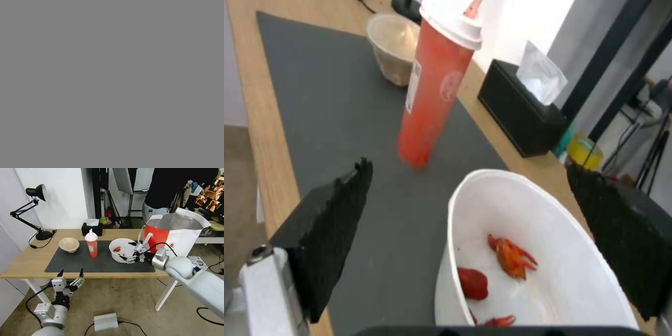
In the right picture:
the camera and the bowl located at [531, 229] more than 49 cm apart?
No
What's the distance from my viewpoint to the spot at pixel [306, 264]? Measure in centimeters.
I'd estimate 7 cm.
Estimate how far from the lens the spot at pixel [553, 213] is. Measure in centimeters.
It's 34 cm away.
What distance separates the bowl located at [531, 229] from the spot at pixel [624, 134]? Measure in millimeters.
Roughly 1536 mm.
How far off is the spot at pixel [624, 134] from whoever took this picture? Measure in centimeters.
That's 149 cm.
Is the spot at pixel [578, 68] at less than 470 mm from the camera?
No
